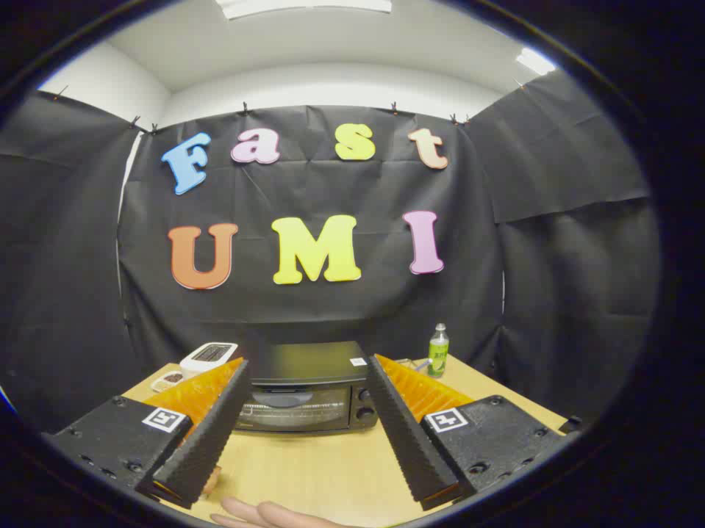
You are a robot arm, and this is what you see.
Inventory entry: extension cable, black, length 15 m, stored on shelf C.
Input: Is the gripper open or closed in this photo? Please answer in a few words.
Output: It is open.
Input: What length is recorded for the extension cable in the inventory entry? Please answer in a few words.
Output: 15 m
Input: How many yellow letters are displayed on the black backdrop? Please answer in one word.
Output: Two
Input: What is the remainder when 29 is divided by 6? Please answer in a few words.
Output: The remainder is 5.
Input: what's the real distance the toaster oven @ (x=306, y=396) to point (x=212, y=208)
Output: approx. 94.3 centimeters
Input: How far is the toaster oven @ (x=306, y=396) from me, looking through this camera?
Output: approx. 34.9 centimeters
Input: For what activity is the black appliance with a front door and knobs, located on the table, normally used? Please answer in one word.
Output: Cooking
